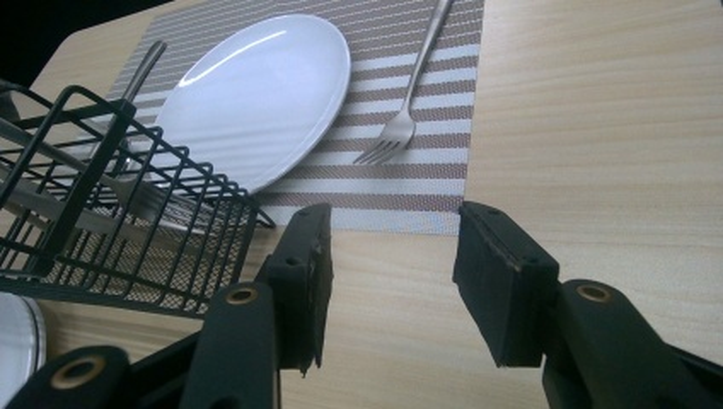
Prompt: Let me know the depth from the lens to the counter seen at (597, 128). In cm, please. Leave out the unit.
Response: 20.9

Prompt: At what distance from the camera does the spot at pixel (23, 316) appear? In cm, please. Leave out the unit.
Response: 29.0

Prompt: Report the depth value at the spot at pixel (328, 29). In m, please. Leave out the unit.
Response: 0.315

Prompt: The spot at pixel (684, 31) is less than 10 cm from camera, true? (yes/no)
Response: No

